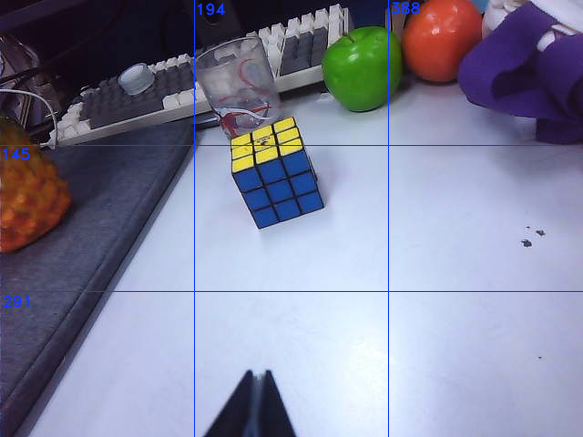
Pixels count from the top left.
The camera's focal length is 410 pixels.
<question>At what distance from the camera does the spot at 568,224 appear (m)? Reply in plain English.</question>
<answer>Close to 0.250 m.</answer>
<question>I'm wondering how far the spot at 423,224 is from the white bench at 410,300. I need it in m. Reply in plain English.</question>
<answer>The distance is about 0.066 m.</answer>
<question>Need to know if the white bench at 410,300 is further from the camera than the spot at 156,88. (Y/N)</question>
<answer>N.</answer>
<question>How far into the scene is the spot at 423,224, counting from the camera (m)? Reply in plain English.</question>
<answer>The spot at 423,224 sits about 0.287 m away.</answer>
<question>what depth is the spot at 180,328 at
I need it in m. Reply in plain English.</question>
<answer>Maybe 0.282 m.</answer>
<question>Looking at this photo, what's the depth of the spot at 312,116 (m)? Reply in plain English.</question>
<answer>Close to 0.464 m.</answer>
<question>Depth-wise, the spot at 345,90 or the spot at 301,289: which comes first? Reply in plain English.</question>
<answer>The spot at 301,289 sits closer.</answer>
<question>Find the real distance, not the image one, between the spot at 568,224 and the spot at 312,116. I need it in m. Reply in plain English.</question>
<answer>About 0.284 m.</answer>
